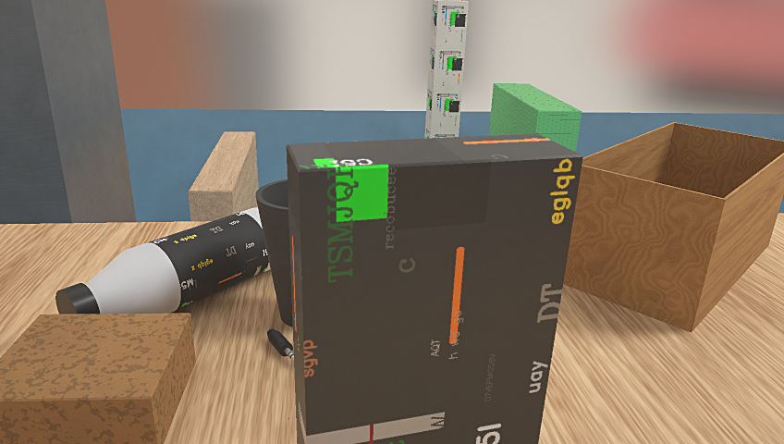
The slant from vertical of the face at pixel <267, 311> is 90°.
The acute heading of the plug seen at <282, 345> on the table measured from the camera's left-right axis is 55°.
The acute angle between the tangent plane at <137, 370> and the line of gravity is 90°.
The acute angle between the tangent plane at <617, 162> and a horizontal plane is 90°.
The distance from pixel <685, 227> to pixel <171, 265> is 349 millimeters.
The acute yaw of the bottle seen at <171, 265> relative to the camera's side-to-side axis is 52°.
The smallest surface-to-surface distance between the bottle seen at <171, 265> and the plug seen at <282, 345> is 62 millimeters.
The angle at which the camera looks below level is 22°.
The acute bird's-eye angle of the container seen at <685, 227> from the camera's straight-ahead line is 42°.
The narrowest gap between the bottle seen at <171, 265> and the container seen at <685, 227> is 219 millimeters.
